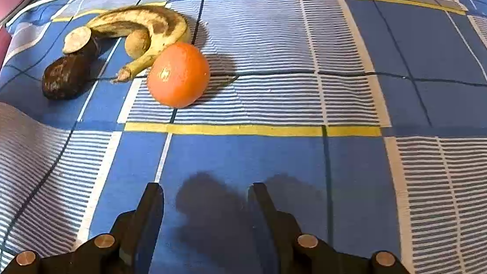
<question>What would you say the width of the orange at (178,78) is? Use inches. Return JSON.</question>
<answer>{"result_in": 1.4}</answer>
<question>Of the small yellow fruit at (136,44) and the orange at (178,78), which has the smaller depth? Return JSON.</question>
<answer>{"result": "orange"}</answer>
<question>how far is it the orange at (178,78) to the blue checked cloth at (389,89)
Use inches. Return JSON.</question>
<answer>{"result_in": 5.5}</answer>
